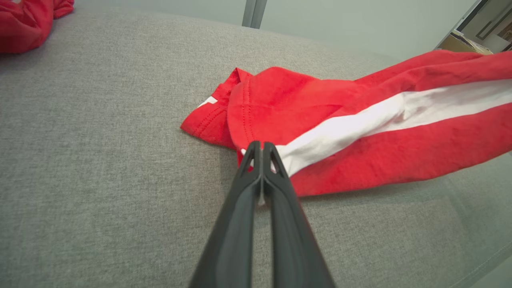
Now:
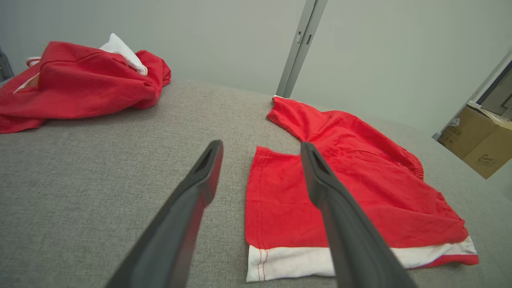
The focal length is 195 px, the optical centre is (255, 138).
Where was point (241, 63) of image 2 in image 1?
out of view
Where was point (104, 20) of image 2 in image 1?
out of view
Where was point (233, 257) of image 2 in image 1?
[159, 268]
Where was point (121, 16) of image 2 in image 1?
out of view
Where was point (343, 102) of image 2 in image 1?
[321, 32]
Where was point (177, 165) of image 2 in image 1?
[67, 137]
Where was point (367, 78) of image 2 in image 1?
[350, 0]
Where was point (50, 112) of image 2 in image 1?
out of view
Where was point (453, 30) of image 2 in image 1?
out of view
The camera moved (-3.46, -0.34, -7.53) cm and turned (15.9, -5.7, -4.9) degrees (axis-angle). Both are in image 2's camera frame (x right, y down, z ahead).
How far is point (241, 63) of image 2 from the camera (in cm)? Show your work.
Same point in image 1: out of view, so can't triangulate
Depth by eye ≈ 68.2 cm
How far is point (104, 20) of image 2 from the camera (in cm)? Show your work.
Same point in image 1: out of view, so can't triangulate
Depth by eye ≈ 51.2 cm
